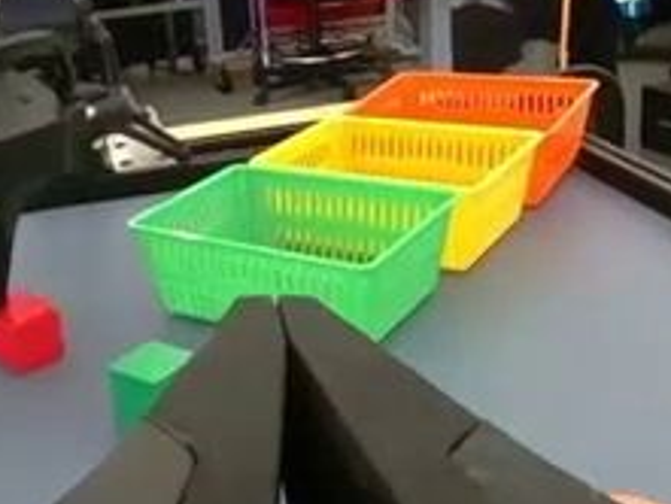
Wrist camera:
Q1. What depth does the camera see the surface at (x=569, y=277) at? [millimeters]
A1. 543 mm or so.

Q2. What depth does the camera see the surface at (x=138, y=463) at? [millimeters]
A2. It's 68 mm away.

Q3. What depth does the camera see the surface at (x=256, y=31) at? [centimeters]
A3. It's roughly 357.2 cm from the lens.

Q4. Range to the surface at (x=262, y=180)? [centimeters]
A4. Around 58.2 cm.

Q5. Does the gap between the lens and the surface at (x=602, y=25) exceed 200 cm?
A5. Yes.

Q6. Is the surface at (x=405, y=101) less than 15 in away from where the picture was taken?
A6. No.

